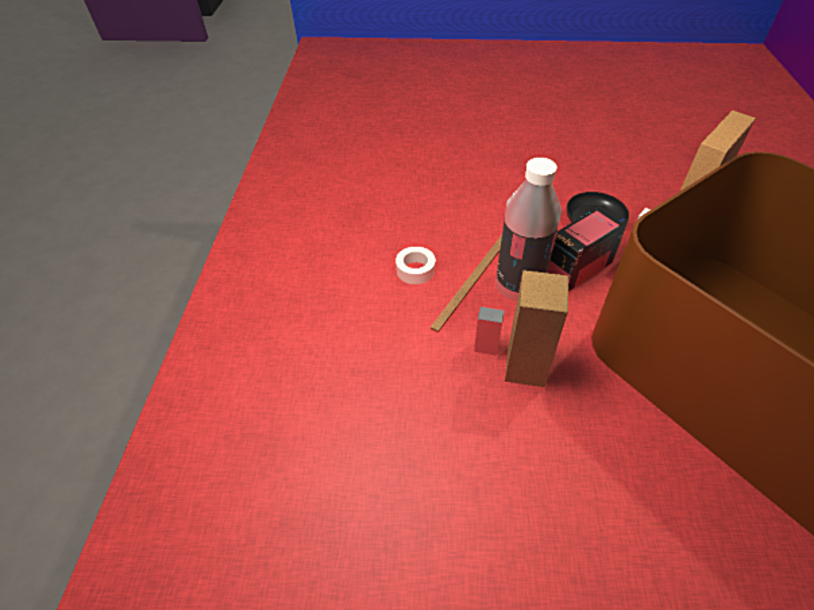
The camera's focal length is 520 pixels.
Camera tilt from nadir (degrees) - 42°
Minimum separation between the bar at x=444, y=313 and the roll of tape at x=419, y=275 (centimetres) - 4.2 centimetres
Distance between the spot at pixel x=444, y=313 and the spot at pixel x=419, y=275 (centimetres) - 6.4 centimetres
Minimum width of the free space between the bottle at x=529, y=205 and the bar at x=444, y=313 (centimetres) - 1.8 centimetres
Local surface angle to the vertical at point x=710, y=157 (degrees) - 0°
